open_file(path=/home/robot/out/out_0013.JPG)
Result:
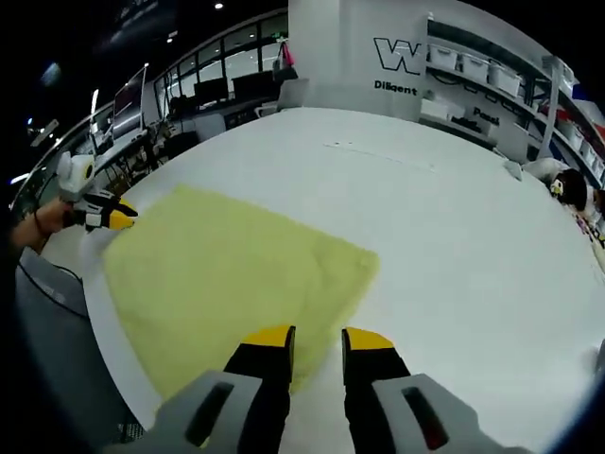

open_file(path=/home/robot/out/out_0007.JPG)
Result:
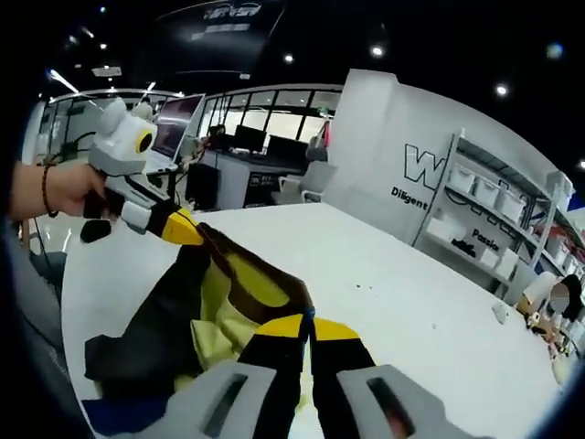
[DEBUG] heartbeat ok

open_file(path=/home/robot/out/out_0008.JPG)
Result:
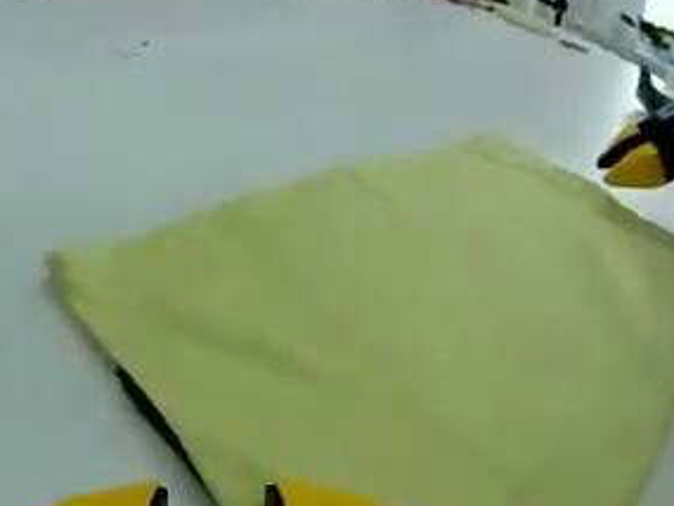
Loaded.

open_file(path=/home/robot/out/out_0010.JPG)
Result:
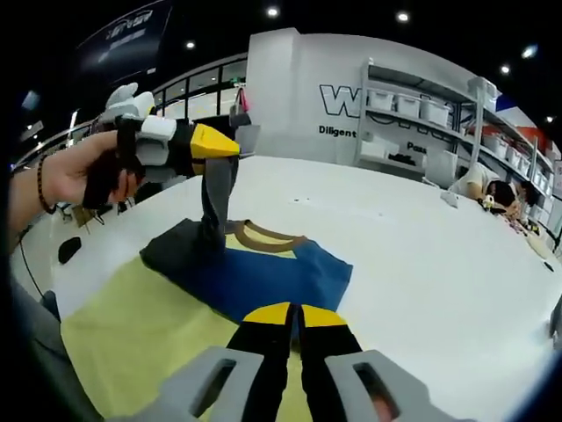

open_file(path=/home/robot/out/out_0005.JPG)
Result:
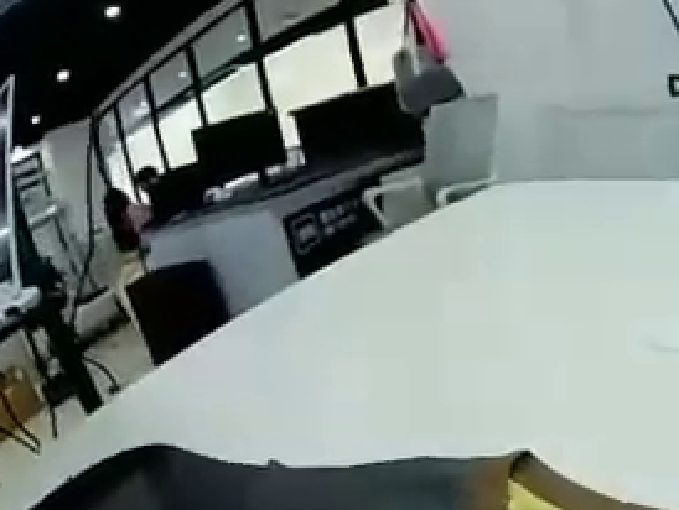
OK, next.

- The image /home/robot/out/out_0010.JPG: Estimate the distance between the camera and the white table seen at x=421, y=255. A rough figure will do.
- The white table seen at x=421, y=255 appears at a camera distance of 30cm.
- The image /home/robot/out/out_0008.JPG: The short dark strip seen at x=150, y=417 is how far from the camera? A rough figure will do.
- The estimated depth of the short dark strip seen at x=150, y=417 from the camera is 15cm.
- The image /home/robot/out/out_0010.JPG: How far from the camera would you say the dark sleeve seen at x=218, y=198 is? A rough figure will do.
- The picture puts the dark sleeve seen at x=218, y=198 at a depth of 15cm.
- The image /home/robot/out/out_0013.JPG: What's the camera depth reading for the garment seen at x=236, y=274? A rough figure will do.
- The distance between the lens and the garment seen at x=236, y=274 is 18cm.
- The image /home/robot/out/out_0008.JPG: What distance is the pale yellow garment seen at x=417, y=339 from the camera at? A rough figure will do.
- The pale yellow garment seen at x=417, y=339 lies at roughly 20cm from the camera.
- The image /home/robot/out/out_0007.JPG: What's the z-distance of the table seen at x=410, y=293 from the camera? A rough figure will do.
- The range from the camera to the table seen at x=410, y=293 is 47cm.
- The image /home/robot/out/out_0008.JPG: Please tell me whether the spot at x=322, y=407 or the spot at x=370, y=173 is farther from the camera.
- Between the spot at x=370, y=173 and the spot at x=322, y=407, the one that lies farther from the camera is the spot at x=370, y=173.
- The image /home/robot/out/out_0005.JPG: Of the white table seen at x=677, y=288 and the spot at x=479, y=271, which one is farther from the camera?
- Between the white table seen at x=677, y=288 and the spot at x=479, y=271, the one that lies farther from the camera is the spot at x=479, y=271.
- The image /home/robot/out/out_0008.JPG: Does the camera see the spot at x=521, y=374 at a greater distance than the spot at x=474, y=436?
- Yes.
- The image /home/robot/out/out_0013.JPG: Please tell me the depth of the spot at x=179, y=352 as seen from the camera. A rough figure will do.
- The estimated depth of the spot at x=179, y=352 from the camera is 12cm.
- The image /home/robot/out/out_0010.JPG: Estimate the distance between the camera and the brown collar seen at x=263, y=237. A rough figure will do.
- The camera's distance to the brown collar seen at x=263, y=237 comes out to 33cm.
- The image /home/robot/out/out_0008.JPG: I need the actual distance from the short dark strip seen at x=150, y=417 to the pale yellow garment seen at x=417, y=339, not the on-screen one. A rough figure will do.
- The vector from the short dark strip seen at x=150, y=417 to the pale yellow garment seen at x=417, y=339 has a length of 11cm.
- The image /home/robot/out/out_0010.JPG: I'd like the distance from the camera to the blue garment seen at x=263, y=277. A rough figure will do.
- The depth at the blue garment seen at x=263, y=277 is 24cm.
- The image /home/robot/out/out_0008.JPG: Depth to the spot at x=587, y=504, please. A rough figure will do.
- Relative to the camera, the spot at x=587, y=504 sits at a depth of 15cm.
